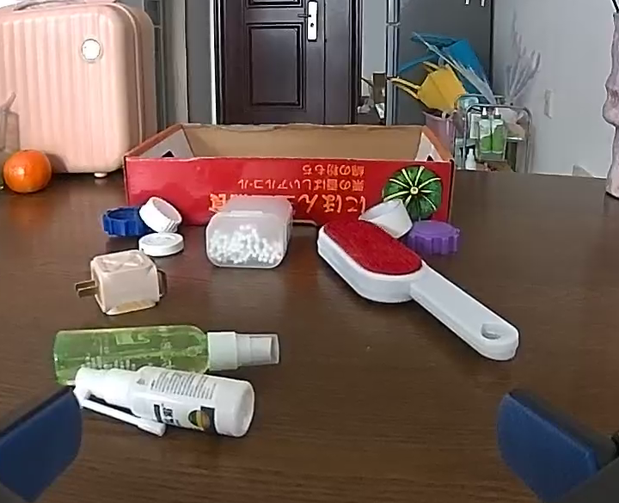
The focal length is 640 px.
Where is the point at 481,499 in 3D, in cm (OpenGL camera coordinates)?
(7.8, -11.2, -26.9)

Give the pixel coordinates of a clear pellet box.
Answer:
(249, 230)

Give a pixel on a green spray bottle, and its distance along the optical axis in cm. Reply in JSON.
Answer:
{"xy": [162, 351], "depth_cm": 34.9}

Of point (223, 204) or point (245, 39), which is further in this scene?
point (245, 39)

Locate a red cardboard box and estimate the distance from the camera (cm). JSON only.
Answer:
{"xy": [291, 177], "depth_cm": 61.9}

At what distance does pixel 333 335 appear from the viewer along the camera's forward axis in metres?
0.422

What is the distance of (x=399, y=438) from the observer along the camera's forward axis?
315 millimetres

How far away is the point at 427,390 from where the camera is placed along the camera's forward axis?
0.359 m

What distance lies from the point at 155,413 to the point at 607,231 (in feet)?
1.725

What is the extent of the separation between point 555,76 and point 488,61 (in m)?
1.326

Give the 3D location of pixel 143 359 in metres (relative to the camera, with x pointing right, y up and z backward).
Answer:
(-0.092, -0.061, -0.346)

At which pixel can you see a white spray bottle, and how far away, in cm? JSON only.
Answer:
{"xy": [170, 398], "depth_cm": 30.9}

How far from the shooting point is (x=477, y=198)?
0.750 m

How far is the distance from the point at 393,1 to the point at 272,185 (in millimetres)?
2858

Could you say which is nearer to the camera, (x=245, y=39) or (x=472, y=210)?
(x=472, y=210)

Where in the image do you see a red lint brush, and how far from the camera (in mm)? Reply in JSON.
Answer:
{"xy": [411, 285], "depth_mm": 456}

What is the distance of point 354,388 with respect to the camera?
0.360 m

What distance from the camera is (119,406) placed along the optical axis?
1.060 feet

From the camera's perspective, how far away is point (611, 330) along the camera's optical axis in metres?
0.422

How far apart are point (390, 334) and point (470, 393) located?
0.082 meters

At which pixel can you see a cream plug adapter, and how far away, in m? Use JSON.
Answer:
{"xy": [123, 282], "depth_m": 0.444}

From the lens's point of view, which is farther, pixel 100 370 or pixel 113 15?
pixel 113 15

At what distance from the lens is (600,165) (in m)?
1.520
